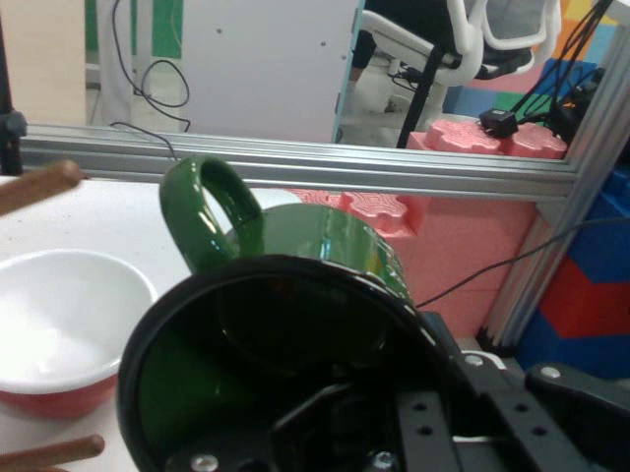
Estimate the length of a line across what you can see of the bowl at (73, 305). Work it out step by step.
Real size ≈ 13.8 cm
Opposite edges: (77, 250), (77, 415)
Apparent size = 415 - 250 = 165 px
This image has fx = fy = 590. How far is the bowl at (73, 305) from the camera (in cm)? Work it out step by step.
Depth = focal length · real size / apparent size = 590 · 13.8 / 165 = 49.3 cm
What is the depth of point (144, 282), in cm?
49.6
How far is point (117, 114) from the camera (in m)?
1.10
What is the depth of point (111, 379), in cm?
44.2
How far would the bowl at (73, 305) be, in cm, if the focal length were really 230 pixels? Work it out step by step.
Depth = focal length · real size / apparent size = 230 · 13.8 / 165 = 19.2 cm
